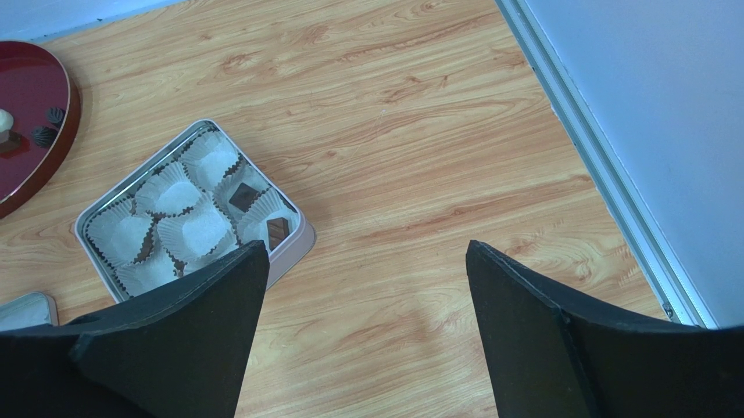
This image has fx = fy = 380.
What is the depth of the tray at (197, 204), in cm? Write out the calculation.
Physical size ≈ 18.4 cm
Opposite edges: (114, 298), (265, 177)
Size in pixels = √((265 - 114)² + (298 - 177)²) = 193 px
Distance = focal length · physical size / size in pixels = 380 · 18.4 / 193 = 36.2 cm
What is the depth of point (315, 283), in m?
0.388
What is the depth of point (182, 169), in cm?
42.0
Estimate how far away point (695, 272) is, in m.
0.373
